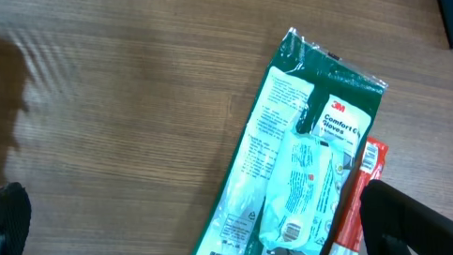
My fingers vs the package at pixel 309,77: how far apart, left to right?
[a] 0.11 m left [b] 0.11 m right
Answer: b
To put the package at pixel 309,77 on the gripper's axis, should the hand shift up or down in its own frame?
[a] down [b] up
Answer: a
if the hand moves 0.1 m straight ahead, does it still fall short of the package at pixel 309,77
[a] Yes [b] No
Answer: a
